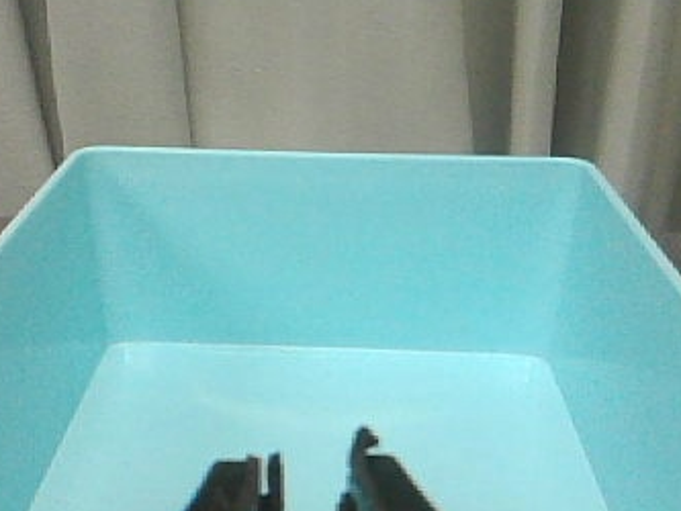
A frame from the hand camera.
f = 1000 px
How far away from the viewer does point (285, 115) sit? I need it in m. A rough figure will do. 0.65 m, roughly.
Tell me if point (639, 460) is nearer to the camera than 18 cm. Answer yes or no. No.
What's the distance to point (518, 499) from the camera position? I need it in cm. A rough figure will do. It's about 38 cm away.
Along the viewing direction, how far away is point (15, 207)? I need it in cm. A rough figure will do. About 65 cm.
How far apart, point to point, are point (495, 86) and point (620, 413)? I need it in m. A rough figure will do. ~0.32 m
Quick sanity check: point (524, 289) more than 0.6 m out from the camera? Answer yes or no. No.
